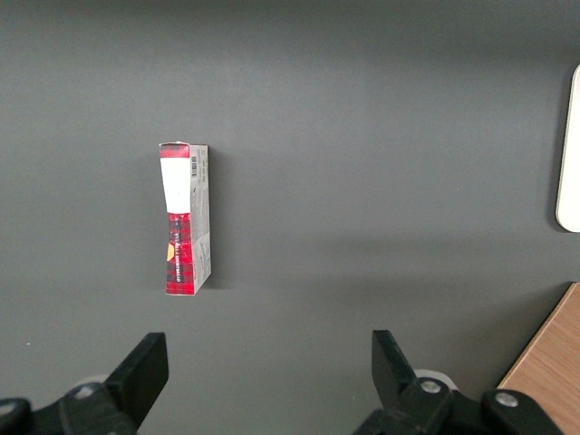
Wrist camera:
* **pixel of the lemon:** not visible
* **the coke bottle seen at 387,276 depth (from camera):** no coke bottle visible
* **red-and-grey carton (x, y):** 186,219
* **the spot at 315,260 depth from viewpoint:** 56.8 cm
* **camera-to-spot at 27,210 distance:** 55.1 cm
